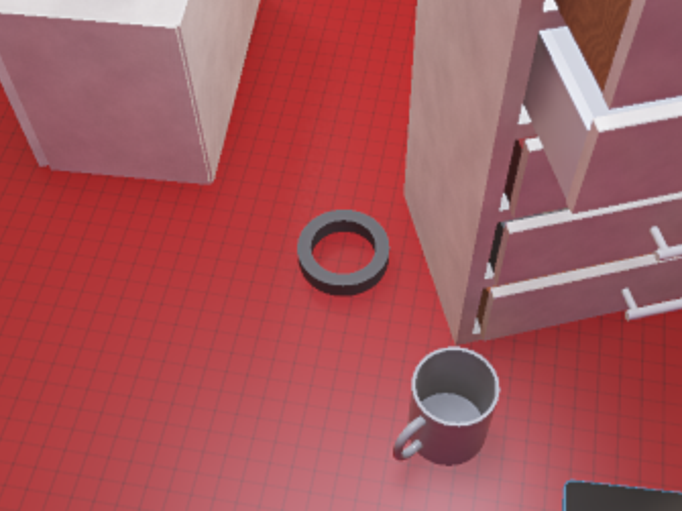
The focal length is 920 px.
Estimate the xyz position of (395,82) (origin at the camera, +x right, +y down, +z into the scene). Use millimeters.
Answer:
(76, -232, 1249)

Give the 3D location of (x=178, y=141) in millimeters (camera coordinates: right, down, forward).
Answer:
(-190, -133, 1093)

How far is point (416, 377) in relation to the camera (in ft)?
2.923

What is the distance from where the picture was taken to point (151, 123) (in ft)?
3.518

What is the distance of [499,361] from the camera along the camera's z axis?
1009 mm

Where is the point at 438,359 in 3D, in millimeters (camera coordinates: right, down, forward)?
(99, 105, 913)

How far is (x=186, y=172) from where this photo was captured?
3.739 ft

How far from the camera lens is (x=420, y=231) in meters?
1.086

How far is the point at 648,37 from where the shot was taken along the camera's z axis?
53.2 centimetres

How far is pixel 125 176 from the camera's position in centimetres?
116.3

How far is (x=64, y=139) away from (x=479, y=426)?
0.607 meters

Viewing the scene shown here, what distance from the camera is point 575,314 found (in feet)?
3.281

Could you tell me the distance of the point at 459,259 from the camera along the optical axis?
92.7 centimetres
